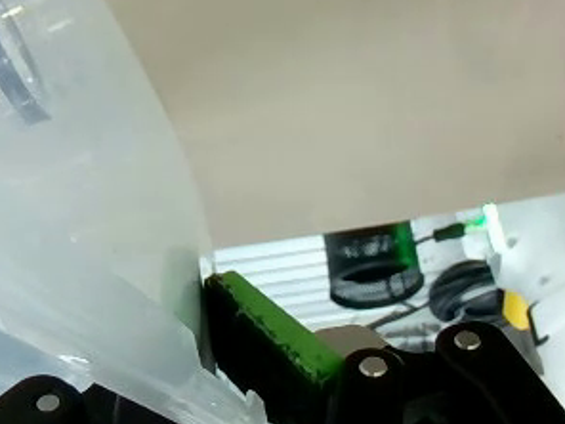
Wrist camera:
Depth check: which is nearer the camera, the point at 230,107 or the point at 216,209?
[a] the point at 216,209 [b] the point at 230,107
b
Depth check: which is nearer the camera, the point at 266,37 or the point at 195,157?
[a] the point at 266,37 [b] the point at 195,157
a
Depth check: which is nearer the camera, the point at 512,20 or the point at 516,258?
[a] the point at 512,20 [b] the point at 516,258
a
Straight-line distance, the point at 266,37 to the point at 378,100?
[a] 4.1 centimetres [b] 6.6 centimetres
b
What's the camera's distance to the point at 378,100?
[a] 30.8 centimetres [b] 18.0 centimetres [c] 6.2 centimetres [d] 10.5 centimetres
a
Estimate the true distance between the point at 516,258 and the point at 230,107.
[a] 32.0 centimetres [b] 17.9 centimetres
a
